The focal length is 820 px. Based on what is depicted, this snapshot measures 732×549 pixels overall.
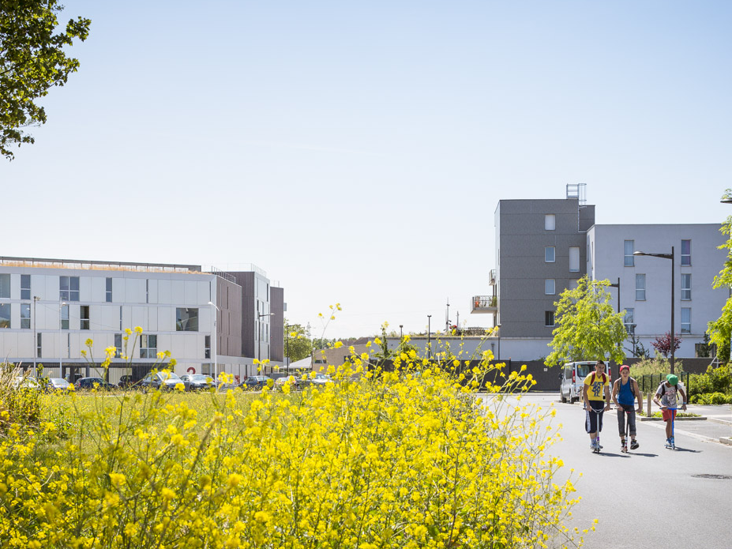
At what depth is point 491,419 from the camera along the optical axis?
776 centimetres

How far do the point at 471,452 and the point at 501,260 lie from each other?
66.6 metres

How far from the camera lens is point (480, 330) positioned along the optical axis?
78.3 metres

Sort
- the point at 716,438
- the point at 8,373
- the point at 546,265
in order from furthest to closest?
the point at 546,265 → the point at 716,438 → the point at 8,373

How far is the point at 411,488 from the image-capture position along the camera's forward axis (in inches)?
205

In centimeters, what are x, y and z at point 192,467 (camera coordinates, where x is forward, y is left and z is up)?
(309, 66, -73)

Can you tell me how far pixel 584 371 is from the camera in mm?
42655

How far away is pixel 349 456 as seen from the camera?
4.65 m

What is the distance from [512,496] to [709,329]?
1654 cm

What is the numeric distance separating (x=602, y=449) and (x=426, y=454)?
13.5m

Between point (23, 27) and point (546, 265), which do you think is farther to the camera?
point (546, 265)

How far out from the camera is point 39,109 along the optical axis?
11199 millimetres

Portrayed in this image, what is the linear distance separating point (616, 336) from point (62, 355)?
42.6m

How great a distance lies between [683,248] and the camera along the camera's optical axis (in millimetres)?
67164

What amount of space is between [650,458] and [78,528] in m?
14.5

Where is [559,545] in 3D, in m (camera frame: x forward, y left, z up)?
(7.20, -1.66, -2.33)

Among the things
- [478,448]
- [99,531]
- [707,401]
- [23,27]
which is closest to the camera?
[99,531]

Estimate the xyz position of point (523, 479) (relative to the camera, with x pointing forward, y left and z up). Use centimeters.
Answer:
(613, -116, -150)

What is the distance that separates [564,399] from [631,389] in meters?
28.5

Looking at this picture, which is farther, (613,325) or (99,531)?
(613,325)

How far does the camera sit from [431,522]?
15.5 feet

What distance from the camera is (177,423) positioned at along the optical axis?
5.14m

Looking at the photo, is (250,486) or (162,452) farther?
(250,486)
